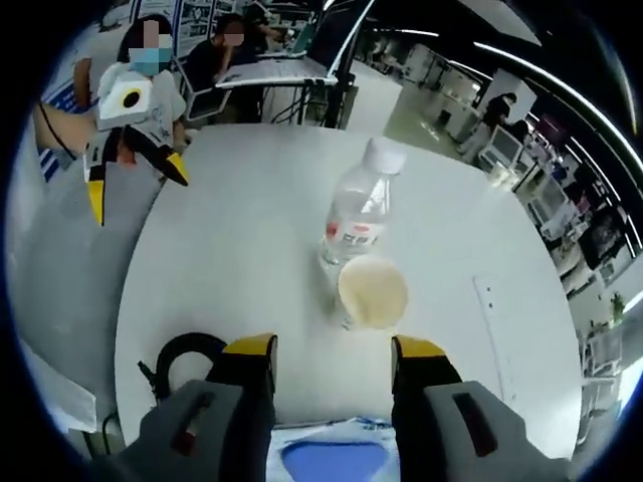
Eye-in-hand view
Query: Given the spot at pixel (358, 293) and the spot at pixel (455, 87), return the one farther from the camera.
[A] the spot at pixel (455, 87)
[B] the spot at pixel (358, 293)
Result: A
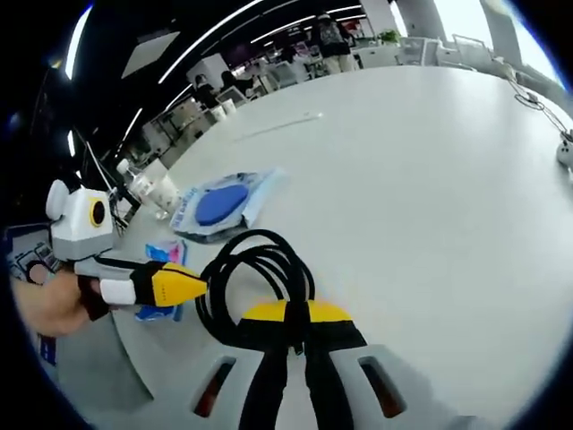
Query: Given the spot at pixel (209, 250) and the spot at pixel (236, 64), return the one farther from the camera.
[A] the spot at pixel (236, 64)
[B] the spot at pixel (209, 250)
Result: A
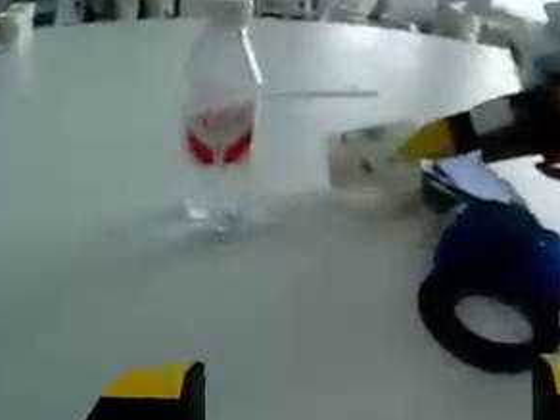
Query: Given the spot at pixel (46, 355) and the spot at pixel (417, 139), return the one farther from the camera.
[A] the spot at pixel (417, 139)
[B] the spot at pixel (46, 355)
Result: A
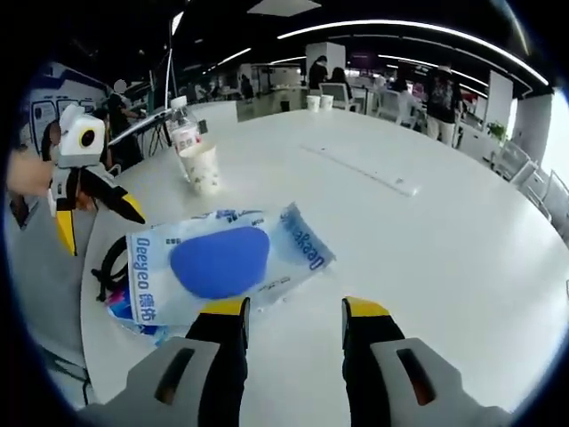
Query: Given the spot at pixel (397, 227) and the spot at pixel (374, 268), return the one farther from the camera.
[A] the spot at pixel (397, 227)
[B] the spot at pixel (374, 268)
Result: A
